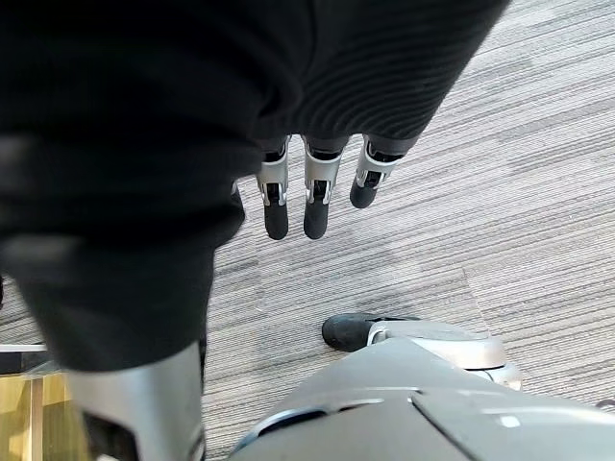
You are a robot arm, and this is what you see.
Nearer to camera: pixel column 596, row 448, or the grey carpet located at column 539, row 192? pixel column 596, row 448
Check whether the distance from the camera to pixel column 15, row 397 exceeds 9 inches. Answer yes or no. yes
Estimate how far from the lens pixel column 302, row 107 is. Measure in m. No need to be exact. 0.07
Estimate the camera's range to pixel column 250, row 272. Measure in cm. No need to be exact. 60
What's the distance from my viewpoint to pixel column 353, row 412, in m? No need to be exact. 0.10
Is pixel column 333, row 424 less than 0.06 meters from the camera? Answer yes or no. no
